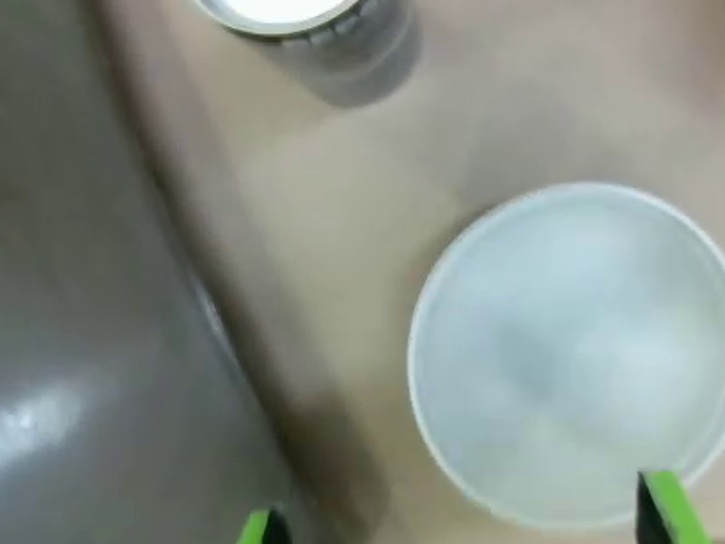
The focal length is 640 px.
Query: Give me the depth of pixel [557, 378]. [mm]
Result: Approx. 239 mm
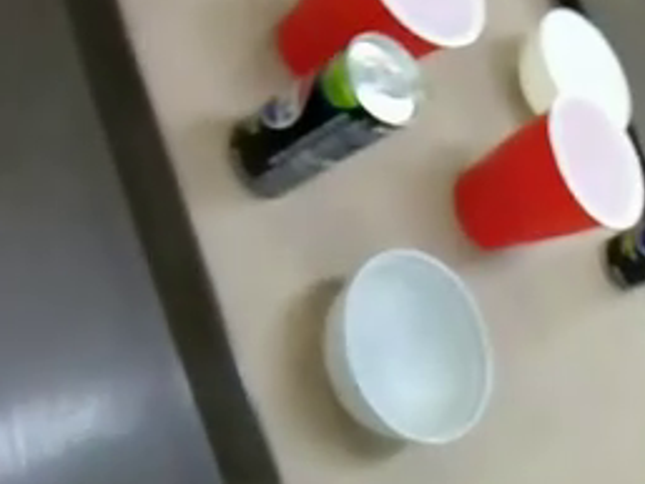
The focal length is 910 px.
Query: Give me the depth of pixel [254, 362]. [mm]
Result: Approx. 495 mm
